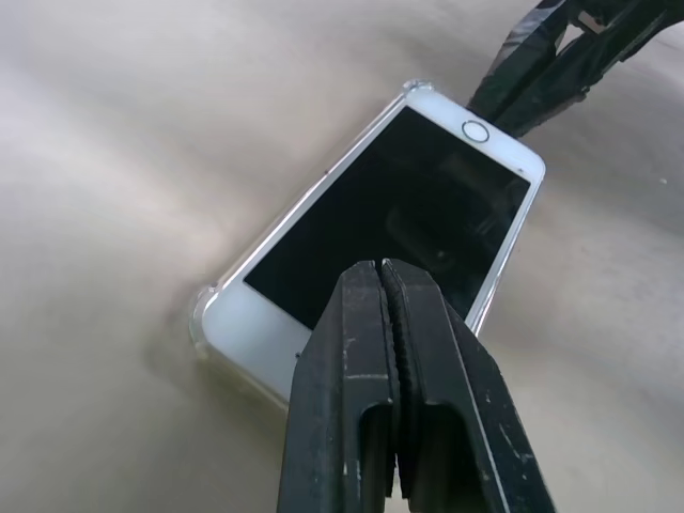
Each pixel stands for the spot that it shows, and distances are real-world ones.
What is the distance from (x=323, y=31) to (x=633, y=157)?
14.9 centimetres

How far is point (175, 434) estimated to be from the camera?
8.9cm

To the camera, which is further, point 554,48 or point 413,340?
point 554,48

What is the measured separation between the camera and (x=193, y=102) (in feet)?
0.448

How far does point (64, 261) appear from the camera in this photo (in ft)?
0.331

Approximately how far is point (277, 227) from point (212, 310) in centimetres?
3.1

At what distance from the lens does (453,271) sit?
0.122 metres

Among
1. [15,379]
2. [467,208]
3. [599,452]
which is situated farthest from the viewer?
[467,208]

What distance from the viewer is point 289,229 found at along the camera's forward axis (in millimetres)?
118

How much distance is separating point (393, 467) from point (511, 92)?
13.9 cm

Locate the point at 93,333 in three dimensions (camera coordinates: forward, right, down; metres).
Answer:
(0.095, -0.057, 0.018)

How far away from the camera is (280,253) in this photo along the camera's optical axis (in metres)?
0.113

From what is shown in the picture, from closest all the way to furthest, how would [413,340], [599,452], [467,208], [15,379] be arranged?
[413,340] → [15,379] → [599,452] → [467,208]

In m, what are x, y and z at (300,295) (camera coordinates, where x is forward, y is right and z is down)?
(0.106, -0.010, 0.010)

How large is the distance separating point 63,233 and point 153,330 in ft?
0.114

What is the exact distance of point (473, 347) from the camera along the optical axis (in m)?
0.065

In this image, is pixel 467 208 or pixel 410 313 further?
pixel 467 208

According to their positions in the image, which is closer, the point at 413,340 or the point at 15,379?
the point at 413,340

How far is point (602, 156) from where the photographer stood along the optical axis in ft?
0.600

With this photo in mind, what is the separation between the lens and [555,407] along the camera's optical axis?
11.2cm

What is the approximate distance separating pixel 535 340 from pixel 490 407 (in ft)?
0.250

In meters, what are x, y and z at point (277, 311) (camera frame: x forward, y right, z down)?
(0.103, -0.016, 0.013)

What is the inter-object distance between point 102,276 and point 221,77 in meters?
0.083
